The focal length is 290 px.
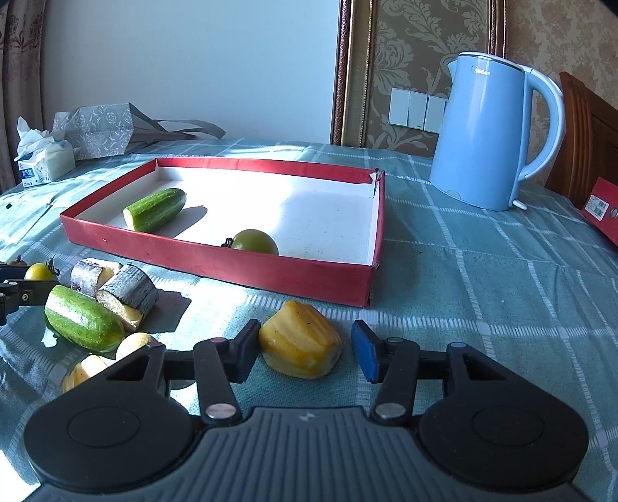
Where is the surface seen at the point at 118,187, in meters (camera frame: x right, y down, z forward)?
(-0.240, -0.090, 0.306)

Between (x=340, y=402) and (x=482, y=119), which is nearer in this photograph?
(x=340, y=402)

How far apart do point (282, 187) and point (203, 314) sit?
20.8 centimetres

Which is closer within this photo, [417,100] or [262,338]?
[262,338]

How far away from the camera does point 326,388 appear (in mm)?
142

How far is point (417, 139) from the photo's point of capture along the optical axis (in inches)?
24.41

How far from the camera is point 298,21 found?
538 millimetres

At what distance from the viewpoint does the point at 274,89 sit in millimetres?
648

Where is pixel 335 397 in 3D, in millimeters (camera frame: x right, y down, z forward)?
(15, 73, 137)

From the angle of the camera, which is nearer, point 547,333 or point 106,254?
point 547,333

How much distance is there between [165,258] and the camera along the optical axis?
204 mm

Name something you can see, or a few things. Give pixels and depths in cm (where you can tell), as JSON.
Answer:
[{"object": "tissue pack", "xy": [44, 158]}, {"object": "green tomato", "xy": [255, 241], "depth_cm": 19.6}, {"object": "red tray", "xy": [216, 256], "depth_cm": 18.8}, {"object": "blue kettle", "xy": [491, 130], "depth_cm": 31.9}]

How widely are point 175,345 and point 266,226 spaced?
0.497 ft

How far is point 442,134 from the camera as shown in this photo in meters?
0.393

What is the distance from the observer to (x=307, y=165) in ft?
1.108

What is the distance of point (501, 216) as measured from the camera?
1.141 ft

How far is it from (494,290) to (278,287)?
0.182 meters

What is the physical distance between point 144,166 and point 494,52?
30.61 inches
